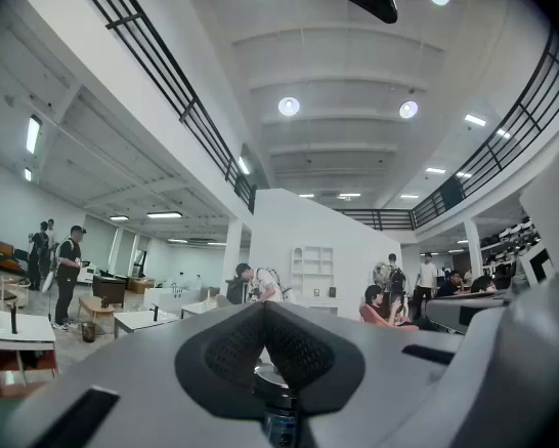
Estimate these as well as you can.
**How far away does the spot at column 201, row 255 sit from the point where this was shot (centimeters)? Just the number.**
647.9

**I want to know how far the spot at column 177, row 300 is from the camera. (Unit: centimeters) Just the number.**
411.0

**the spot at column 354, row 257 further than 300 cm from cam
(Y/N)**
Y.

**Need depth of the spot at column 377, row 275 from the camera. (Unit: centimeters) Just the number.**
342.3

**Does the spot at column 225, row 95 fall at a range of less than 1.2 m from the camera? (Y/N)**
N.

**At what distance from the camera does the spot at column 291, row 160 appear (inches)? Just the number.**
262.3

